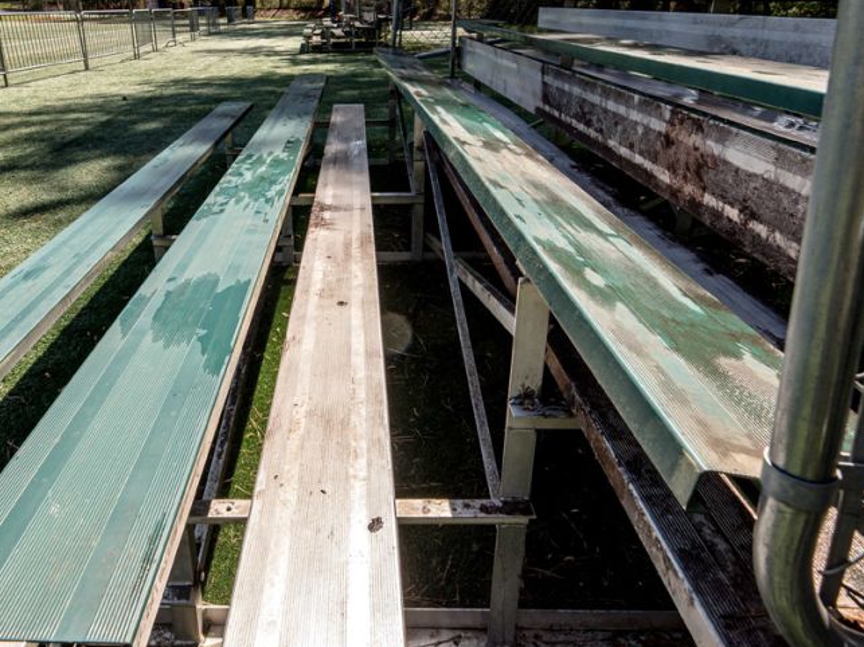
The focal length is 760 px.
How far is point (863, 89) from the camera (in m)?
0.85
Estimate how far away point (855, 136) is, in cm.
86.4
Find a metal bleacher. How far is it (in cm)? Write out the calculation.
Position in the image: (121, 432)
Opposite edges: (2, 639), (323, 77)
Apparent span = sqrt((323 - 2)^2 + (639 - 77)^2) = 647 px
Real span ≈ 125.0 cm
Distance from the camera = focal length * real span / apparent span = 760 * 125.0 / 647 = 146.8 cm
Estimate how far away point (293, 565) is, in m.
1.41
